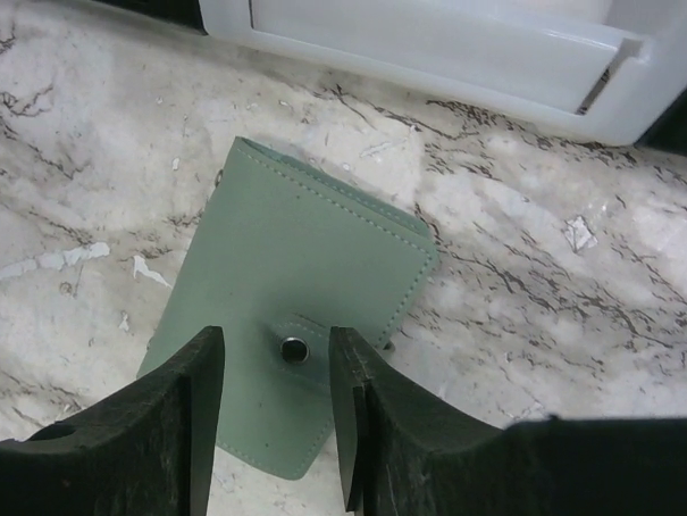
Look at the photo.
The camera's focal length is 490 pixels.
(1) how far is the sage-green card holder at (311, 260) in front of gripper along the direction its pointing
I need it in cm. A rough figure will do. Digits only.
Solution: 3
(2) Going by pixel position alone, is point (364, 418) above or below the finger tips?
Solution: below
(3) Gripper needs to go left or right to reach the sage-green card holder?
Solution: right
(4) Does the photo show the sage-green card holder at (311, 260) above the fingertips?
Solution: yes
